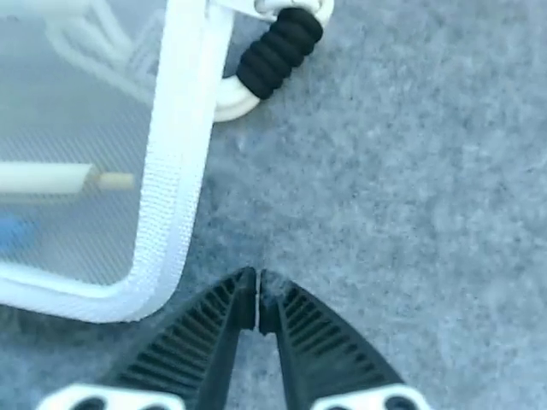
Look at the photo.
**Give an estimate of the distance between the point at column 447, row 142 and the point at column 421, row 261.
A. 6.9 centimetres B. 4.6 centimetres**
B. 4.6 centimetres

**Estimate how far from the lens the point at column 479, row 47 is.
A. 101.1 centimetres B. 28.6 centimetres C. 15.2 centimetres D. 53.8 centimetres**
C. 15.2 centimetres

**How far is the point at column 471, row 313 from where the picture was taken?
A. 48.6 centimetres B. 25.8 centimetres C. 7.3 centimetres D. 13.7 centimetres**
D. 13.7 centimetres

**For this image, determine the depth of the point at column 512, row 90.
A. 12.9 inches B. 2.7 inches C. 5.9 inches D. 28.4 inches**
C. 5.9 inches

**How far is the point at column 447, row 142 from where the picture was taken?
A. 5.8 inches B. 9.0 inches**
A. 5.8 inches

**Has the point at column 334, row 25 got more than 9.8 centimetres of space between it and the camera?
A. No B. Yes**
B. Yes

